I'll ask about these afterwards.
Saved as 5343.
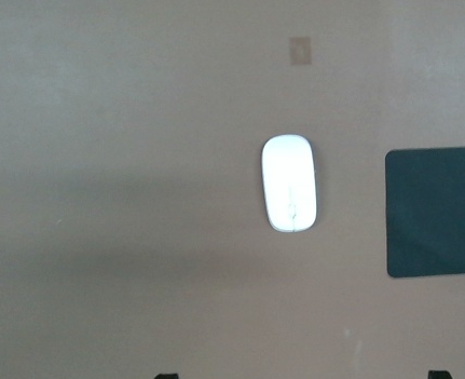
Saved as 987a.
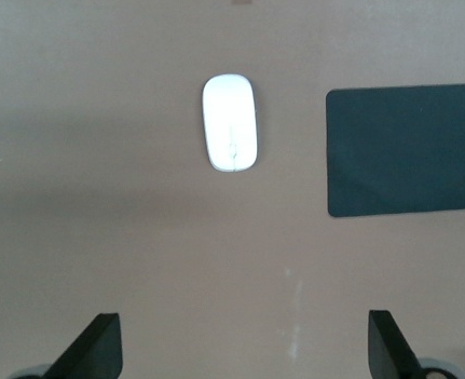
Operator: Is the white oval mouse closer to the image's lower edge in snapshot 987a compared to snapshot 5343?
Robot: no
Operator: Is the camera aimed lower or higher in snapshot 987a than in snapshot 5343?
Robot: lower
